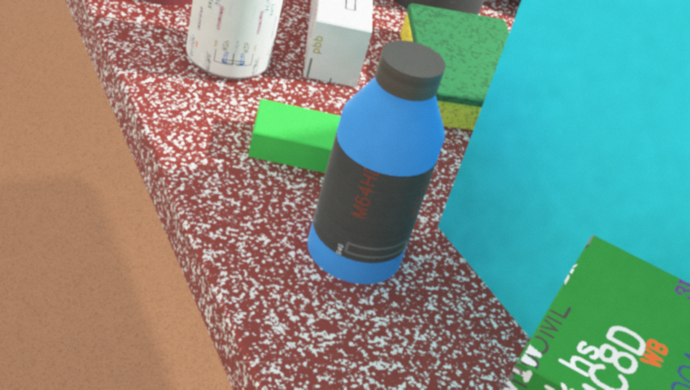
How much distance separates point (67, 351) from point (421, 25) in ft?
3.220

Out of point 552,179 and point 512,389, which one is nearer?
point 512,389

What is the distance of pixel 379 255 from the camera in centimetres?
51.9

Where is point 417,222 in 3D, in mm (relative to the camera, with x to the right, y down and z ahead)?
(40, 15, 578)

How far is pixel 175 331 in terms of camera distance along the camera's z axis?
1.576 m

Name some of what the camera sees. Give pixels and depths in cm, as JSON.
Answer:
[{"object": "bottle", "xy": [380, 167], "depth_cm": 48.3}]

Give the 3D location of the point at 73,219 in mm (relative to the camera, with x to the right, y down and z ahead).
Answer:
(-445, 41, 1712)

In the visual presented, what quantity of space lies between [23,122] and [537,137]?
5.036 feet

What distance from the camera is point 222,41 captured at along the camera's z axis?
62.3cm

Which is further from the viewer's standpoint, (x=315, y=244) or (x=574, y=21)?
(x=315, y=244)

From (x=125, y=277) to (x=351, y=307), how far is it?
3.864ft

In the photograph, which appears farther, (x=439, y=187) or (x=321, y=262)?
(x=439, y=187)

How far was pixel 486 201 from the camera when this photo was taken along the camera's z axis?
538 mm

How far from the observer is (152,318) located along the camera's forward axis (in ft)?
5.200

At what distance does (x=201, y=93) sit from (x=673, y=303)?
35.1cm

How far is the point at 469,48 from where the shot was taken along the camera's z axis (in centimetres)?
68.9

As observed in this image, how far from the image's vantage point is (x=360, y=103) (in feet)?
1.588

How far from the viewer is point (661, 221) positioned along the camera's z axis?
1.442 feet
